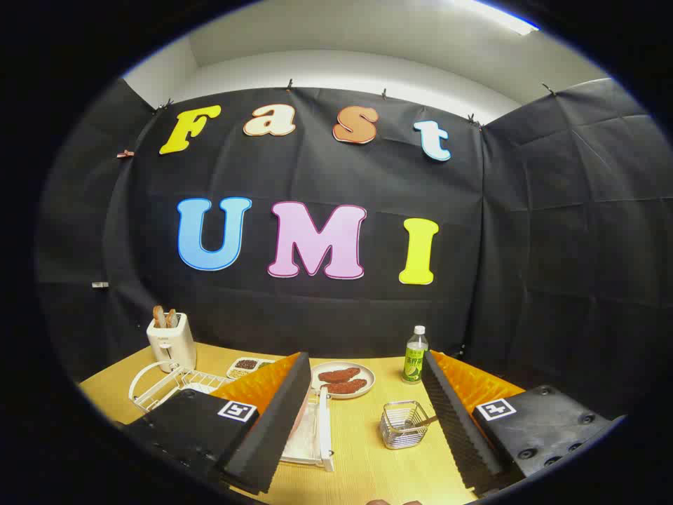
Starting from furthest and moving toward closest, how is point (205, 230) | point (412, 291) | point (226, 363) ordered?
point (412, 291)
point (205, 230)
point (226, 363)

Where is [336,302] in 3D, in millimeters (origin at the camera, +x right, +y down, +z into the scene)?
(-4, 209, 820)

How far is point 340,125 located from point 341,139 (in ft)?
0.30

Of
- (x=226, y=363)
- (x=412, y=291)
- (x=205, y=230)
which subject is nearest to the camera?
(x=226, y=363)

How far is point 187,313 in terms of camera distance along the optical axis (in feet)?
2.44

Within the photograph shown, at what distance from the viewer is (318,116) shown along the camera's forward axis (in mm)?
853

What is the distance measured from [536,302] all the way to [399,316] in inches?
23.35

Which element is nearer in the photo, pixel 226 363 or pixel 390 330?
pixel 226 363

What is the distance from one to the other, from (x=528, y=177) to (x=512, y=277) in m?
0.55

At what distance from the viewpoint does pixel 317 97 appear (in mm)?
852

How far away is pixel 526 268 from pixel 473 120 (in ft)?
3.48

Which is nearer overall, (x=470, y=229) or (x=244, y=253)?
(x=244, y=253)

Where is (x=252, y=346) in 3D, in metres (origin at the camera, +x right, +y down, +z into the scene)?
(-0.337, 0.403, 0.770)

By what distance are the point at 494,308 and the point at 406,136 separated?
3.314 ft

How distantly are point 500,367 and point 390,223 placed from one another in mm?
906

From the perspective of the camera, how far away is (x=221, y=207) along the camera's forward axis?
0.78 meters

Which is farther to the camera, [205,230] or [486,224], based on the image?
[486,224]

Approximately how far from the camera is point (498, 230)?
0.89m

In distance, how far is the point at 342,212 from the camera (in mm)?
847

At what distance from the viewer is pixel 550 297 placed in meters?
0.58

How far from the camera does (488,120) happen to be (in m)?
1.01

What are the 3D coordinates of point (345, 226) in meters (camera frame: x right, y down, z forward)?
(0.033, -0.109, 0.846)

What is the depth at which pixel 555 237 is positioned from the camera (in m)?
0.60
